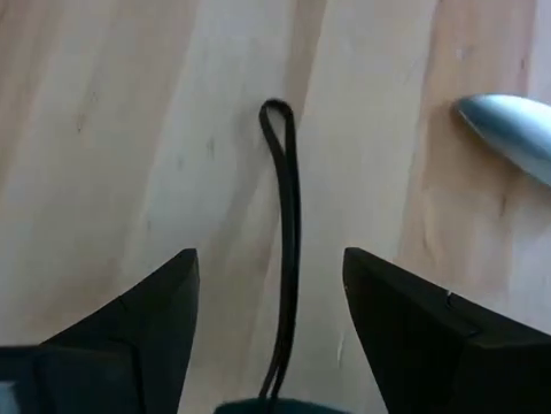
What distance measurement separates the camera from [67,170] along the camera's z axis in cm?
11.7

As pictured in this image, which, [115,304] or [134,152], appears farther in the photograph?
[134,152]

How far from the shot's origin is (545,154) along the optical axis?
0.472 feet

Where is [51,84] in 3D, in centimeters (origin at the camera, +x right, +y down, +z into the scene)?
(-7.6, -4.2, 12.0)

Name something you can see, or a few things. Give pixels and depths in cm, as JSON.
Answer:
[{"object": "silver trowel blade", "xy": [543, 150], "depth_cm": 14.4}]

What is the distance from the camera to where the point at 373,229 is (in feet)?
0.439

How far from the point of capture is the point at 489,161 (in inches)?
5.80

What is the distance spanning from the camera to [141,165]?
4.79 inches

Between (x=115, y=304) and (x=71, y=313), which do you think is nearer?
(x=115, y=304)

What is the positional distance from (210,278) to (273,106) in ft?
0.210

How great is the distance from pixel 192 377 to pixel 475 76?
15.3 centimetres

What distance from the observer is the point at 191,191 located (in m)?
0.124

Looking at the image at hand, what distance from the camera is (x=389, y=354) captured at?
0.083 metres

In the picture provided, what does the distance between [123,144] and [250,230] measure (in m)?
0.052

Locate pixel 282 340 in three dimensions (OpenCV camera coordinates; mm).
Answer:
(2, 43, 122)

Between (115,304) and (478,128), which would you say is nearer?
(115,304)

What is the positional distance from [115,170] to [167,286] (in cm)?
5.9

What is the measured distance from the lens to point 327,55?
0.142 meters
